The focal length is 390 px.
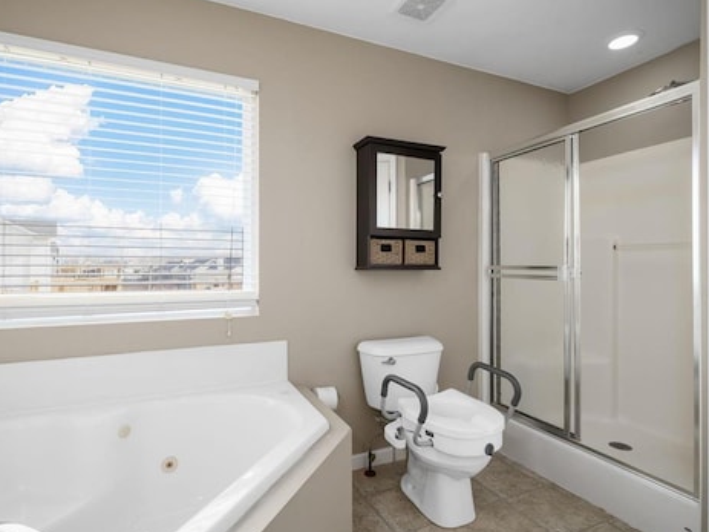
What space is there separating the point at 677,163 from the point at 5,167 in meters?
3.32

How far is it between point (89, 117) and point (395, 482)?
2.37 meters

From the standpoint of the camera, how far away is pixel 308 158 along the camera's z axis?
83.9 inches

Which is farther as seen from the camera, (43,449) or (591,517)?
(591,517)

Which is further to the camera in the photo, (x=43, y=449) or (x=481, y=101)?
(x=481, y=101)

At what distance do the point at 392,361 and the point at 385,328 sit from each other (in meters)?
0.27

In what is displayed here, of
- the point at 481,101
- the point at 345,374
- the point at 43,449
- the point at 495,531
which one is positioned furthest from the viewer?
the point at 481,101

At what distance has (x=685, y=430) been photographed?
2.10 metres

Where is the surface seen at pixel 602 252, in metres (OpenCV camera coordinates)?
(1.59, -0.09, 2.62)

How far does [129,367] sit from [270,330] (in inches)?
26.3

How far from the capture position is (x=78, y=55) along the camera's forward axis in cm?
167

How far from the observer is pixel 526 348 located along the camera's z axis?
2508 millimetres

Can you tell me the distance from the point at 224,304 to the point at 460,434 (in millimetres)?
1252

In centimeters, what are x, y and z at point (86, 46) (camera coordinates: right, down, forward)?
(-119, -97, 169)

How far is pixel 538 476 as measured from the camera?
2.26m

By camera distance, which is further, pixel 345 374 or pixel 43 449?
pixel 345 374

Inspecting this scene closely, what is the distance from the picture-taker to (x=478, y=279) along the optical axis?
8.78 ft

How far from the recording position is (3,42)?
1.54 meters

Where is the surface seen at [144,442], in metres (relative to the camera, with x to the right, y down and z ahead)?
(-0.88, 0.74, 1.61)

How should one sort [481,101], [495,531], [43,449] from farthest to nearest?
[481,101] > [495,531] > [43,449]

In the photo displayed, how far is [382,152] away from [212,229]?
3.29ft

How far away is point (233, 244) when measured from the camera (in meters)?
2.01

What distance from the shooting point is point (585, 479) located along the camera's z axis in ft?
6.69
